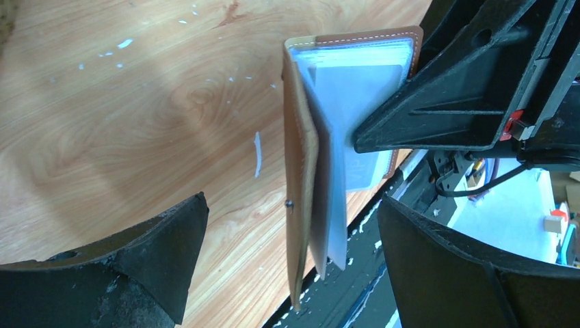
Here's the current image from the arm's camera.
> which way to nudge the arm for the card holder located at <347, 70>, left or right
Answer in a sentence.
Aligning the TCP with the card holder located at <347, 70> requires a shift to the right.
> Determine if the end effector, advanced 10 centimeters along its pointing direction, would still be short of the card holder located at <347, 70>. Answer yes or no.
no
